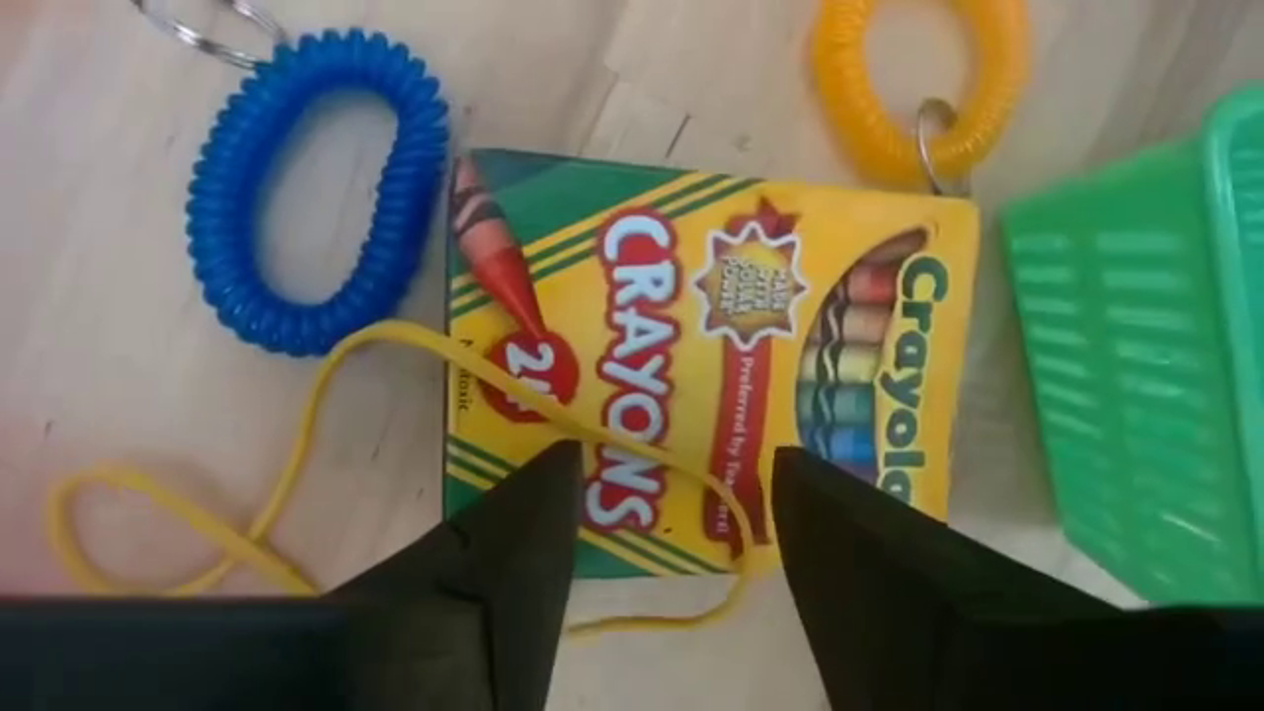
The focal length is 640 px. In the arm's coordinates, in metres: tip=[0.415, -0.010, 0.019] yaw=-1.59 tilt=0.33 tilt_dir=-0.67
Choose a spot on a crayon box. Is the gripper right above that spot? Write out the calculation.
Crayon box: at (757, 299)
Going straight down, the gripper lands at: (690, 468)
Gap right in the picture ~ 0.010 m
Gap up in the picture ~ 0.029 m
Picture right, in the arm's axes = (cos(yaw), sin(yaw)) = (cos(-1.59), sin(-1.59)) = (-0.019, -1.000)
Picture up, in the arm's axes = (-sin(yaw), cos(yaw)) = (1.000, -0.019)
Move = gap right * picture right + gap up * picture up = 0.010 * (-0.019, -1.000) + 0.029 * (1.000, -0.019) = (0.029, -0.011) m
New position = tip + move = (0.415, -0.010) + (0.029, -0.011) = (0.444, -0.021) m
Distance to move = sqrt(0.029**2 + (-0.011)**2) = 0.031 m
Lined up (within 0.02 m)? 0.031 >= 0.02, so no
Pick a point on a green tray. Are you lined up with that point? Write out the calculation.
Green tray: at (1134, 245)
Going straight down, the gripper lands at: (690, 468)
Gap right in the picture ~ 0.075 m
Gap up in the picture ~ 0.038 m
Picture right, in the arm's axes = (cos(yaw), sin(yaw)) = (cos(-1.59), sin(-1.59)) = (-0.019, -1.000)
Picture up, in the arm's axes = (-sin(yaw), cos(yaw)) = (1.000, -0.019)
Move = gap right * picture right + gap up * picture up = 0.075 * (-0.019, -1.000) + 0.038 * (1.000, -0.019) = (0.037, -0.076) m
New position = tip + move = (0.415, -0.010) + (0.037, -0.076) = (0.452, -0.086) m
Distance to move = sqrt(0.037**2 + (-0.076)**2) = 0.085 m
Lined up (within 0.02 m)? 0.085 >= 0.02, so no
